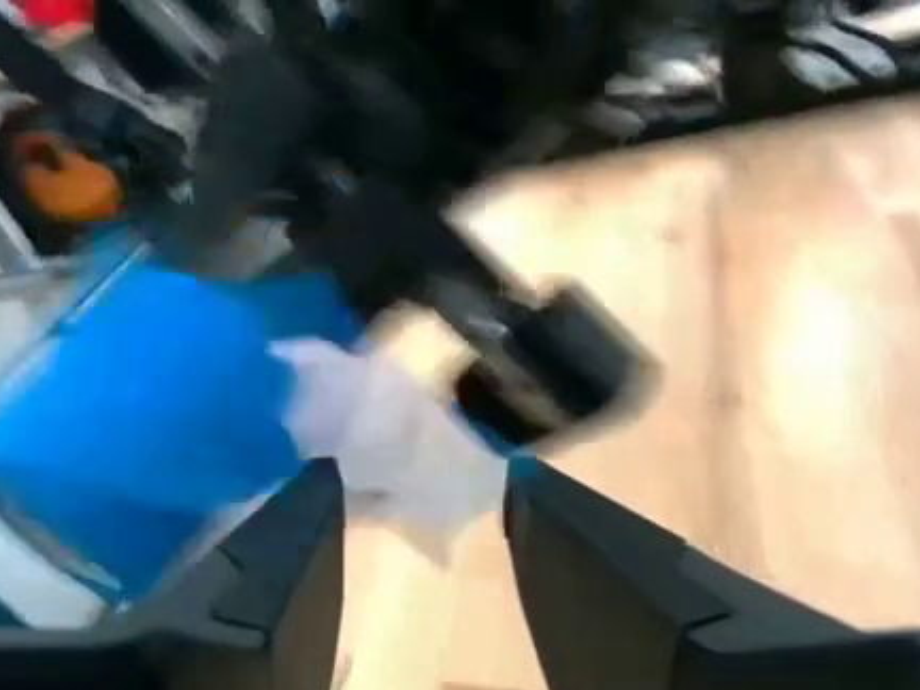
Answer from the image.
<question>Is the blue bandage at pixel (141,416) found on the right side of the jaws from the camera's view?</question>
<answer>No.</answer>
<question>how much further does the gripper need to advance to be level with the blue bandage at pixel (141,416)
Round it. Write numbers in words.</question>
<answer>Four centimetres.</answer>
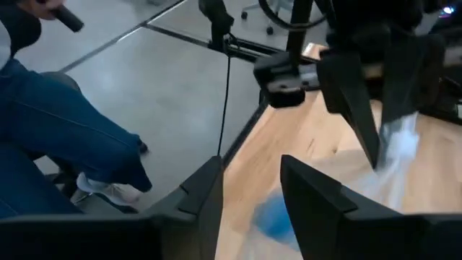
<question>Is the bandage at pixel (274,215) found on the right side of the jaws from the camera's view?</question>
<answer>Yes.</answer>
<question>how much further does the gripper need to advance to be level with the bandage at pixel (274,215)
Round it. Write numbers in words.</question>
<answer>Twenty-four centimetres.</answer>
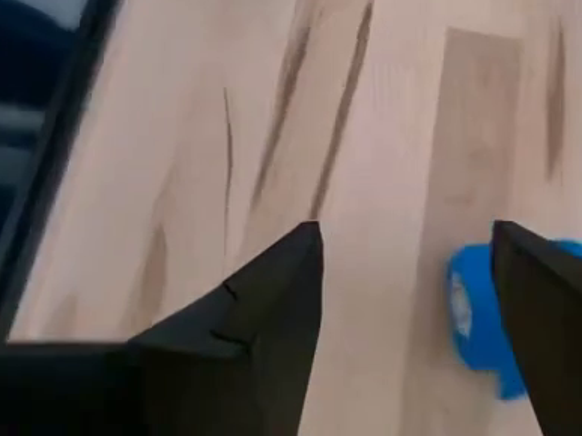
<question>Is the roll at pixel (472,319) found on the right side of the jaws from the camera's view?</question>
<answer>Yes.</answer>
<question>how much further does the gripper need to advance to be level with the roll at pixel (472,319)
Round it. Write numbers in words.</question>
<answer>Seven centimetres.</answer>
